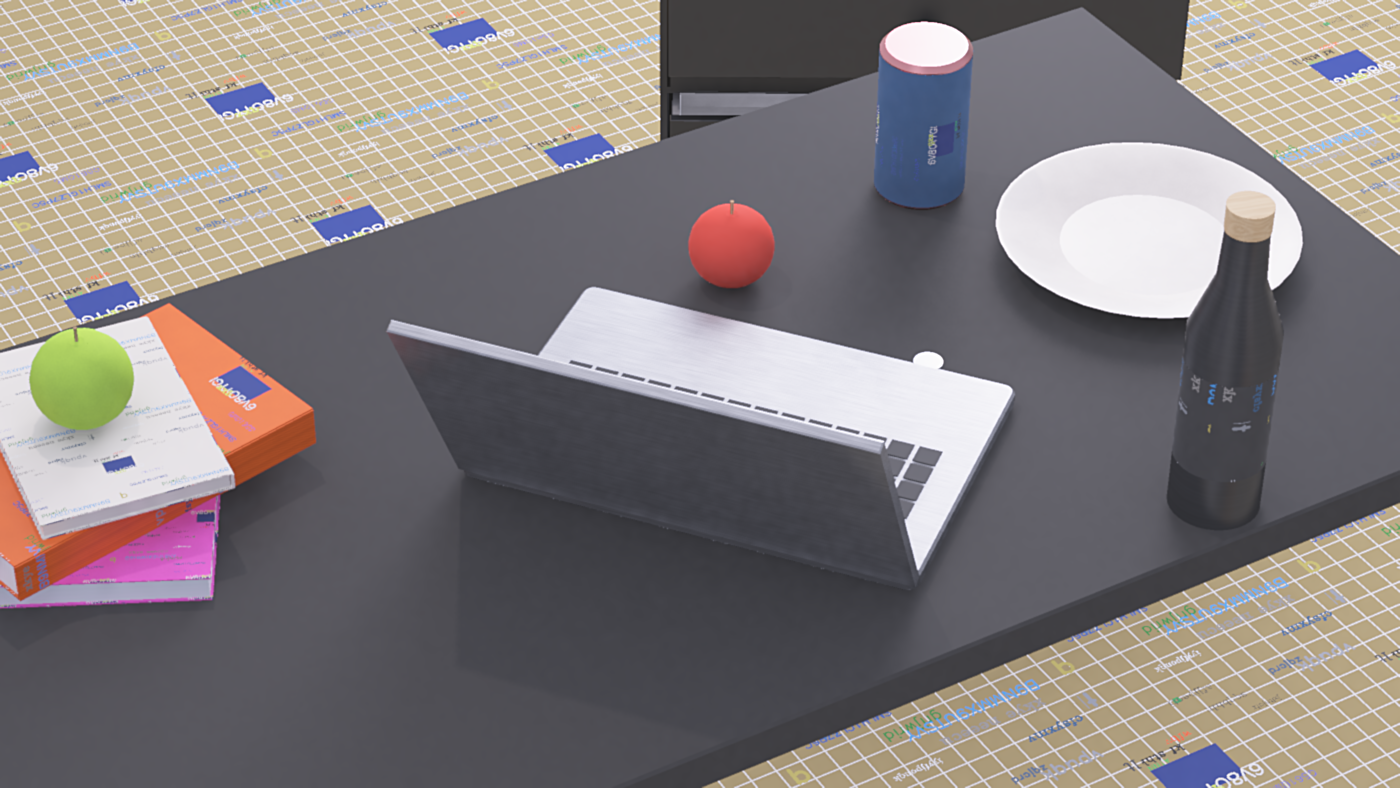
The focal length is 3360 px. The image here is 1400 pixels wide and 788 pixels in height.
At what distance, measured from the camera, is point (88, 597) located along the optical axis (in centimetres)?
207.7

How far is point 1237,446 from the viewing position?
2.10 metres

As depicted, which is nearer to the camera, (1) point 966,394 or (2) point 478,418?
(2) point 478,418

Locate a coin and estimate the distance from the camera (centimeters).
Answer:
[929, 360], 227.6 centimeters

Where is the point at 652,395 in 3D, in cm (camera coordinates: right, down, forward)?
(-2.8, 0.1, 195.5)

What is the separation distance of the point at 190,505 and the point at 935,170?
1.993 feet

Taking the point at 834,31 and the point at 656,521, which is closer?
the point at 656,521

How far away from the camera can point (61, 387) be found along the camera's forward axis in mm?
2083

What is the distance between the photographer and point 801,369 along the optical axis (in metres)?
2.25

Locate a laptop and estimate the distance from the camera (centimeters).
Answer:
(715,443), 198.6 centimeters

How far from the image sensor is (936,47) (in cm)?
236.6

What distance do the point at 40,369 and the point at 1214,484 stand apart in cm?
73.9

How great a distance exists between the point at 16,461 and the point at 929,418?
1.933 ft

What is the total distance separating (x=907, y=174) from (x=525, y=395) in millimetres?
482

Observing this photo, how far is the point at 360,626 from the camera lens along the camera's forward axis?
2063mm

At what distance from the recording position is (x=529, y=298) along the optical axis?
2.33 meters

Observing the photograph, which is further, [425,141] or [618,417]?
[425,141]

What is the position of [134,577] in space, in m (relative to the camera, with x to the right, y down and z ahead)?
(-0.349, 0.113, 2.071)

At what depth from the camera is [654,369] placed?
225.0cm
